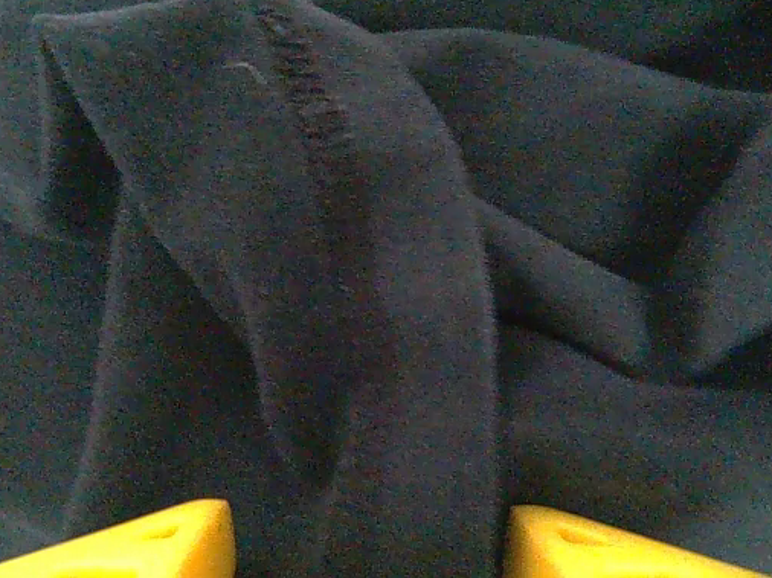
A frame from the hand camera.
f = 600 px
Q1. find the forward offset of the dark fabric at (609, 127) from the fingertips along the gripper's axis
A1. 37 millimetres

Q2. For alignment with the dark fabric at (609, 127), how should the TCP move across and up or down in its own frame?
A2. right by 41 millimetres, up by 56 millimetres

